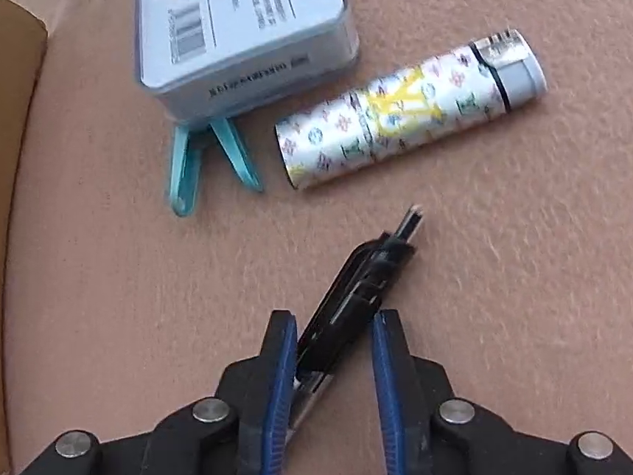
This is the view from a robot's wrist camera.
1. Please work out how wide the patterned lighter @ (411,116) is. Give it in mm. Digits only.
24
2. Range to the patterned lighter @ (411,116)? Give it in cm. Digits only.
12.7
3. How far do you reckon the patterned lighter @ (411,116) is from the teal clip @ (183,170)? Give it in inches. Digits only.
3.0
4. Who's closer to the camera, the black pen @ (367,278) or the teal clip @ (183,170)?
black pen
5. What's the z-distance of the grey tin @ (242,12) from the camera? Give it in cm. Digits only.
12.8
